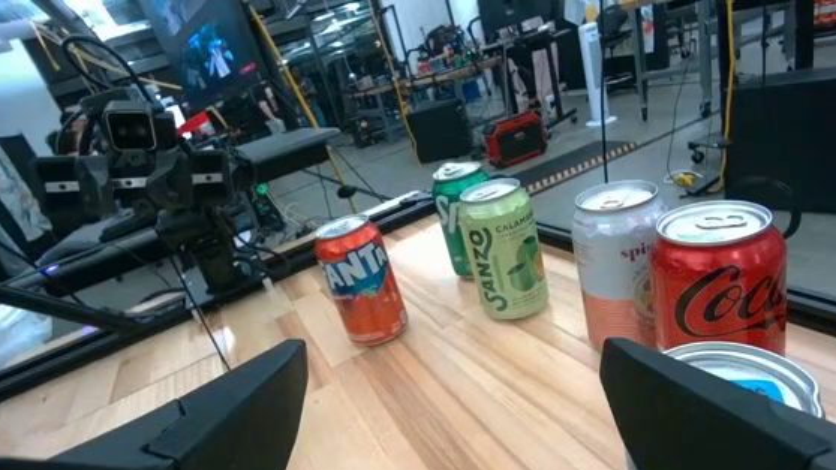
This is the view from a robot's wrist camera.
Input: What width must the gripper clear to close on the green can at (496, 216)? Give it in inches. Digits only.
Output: 2.4
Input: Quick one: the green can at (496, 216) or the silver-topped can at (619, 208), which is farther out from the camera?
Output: green can
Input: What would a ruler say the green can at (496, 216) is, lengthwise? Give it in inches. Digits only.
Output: 5.0
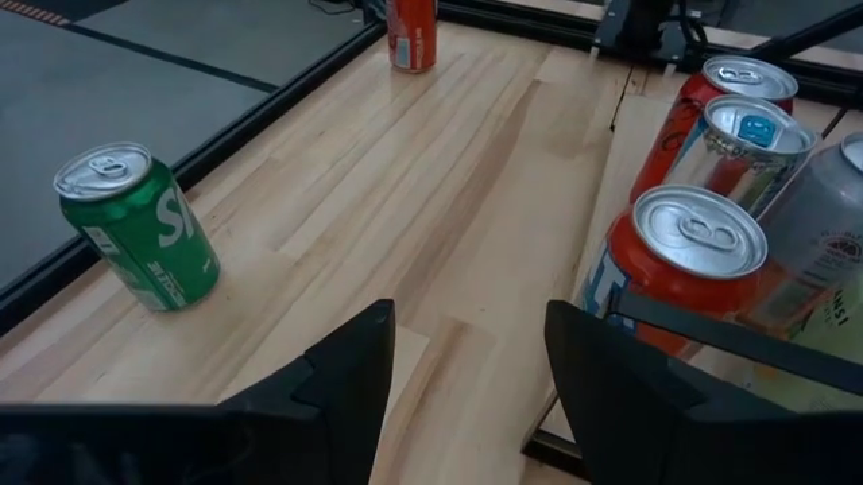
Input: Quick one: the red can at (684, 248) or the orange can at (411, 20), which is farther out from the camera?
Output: orange can
